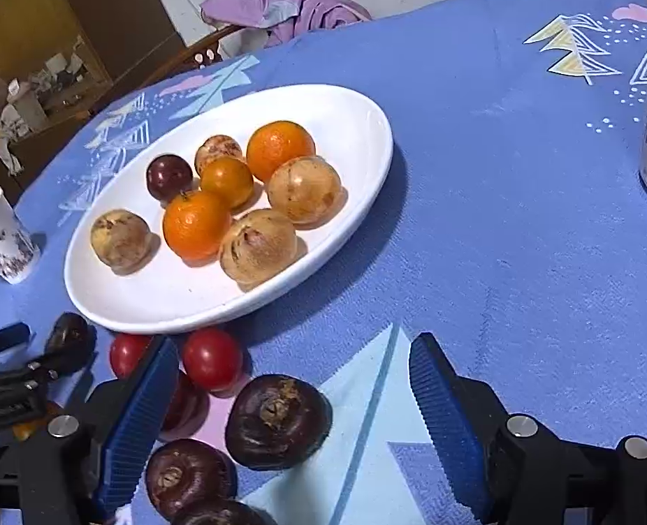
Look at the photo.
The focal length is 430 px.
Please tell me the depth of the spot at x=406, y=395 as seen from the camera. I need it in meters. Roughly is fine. 0.18
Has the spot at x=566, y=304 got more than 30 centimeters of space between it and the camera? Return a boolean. false
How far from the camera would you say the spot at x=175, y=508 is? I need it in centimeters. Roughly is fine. 16
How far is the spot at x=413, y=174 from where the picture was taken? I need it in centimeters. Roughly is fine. 28
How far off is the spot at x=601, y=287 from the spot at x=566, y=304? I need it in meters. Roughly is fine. 0.02
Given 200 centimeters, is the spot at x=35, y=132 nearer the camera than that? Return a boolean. true
